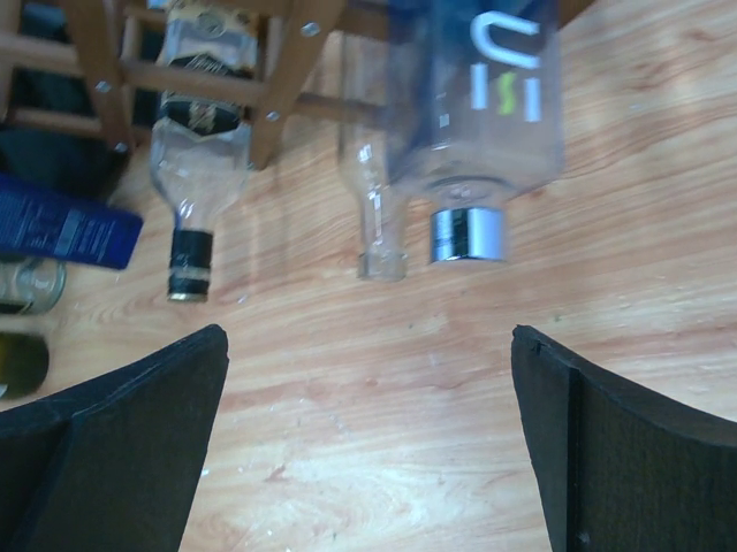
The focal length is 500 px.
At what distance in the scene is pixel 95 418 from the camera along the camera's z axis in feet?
0.275

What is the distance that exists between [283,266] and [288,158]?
0.097 metres

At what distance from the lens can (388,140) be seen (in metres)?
0.226

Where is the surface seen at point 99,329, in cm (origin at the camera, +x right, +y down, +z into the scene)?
(-27.4, 5.5, 51.4)

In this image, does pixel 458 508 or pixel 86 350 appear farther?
pixel 86 350

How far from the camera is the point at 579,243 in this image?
1.063 feet

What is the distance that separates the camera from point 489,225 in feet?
0.653

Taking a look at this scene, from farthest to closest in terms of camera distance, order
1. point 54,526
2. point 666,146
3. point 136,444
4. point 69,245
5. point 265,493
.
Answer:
1. point 69,245
2. point 265,493
3. point 666,146
4. point 136,444
5. point 54,526

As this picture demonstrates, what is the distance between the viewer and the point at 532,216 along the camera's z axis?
0.340m

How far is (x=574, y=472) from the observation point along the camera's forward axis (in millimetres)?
98

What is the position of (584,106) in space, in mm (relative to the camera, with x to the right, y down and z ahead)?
(150, -118, 335)

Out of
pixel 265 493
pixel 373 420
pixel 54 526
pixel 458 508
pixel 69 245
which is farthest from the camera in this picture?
pixel 69 245

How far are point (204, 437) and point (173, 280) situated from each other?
0.250 metres

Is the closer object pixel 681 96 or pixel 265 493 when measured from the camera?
pixel 681 96

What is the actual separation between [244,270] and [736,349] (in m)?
0.367

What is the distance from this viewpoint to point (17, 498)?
6.7 cm

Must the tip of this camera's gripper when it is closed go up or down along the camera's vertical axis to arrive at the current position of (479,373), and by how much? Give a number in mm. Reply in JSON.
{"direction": "down", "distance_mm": 49}

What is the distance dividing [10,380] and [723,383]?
60.8 centimetres

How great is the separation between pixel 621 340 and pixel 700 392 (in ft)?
0.168

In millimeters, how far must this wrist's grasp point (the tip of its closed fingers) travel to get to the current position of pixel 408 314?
223

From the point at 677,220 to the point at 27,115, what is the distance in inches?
18.34

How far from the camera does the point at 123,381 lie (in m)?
0.100

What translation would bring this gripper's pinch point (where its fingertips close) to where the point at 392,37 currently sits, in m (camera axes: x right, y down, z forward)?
(0.011, -0.133, 0.085)

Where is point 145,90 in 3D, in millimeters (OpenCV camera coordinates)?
(-164, -137, 368)

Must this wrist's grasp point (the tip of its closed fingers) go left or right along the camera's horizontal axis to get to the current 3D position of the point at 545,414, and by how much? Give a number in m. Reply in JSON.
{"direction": "right", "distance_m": 0.042}

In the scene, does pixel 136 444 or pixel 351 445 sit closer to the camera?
pixel 136 444

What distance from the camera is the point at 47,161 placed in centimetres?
47.5
